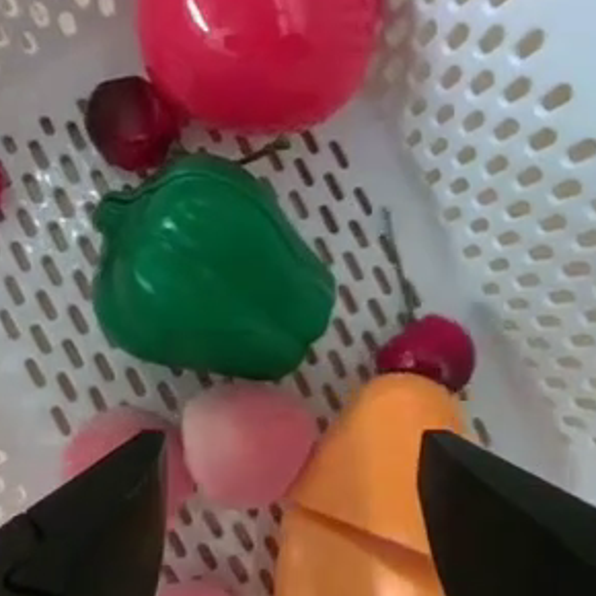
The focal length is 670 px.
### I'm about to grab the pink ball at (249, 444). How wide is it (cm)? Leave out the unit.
3.1

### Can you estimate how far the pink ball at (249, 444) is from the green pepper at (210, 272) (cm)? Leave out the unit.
4.1

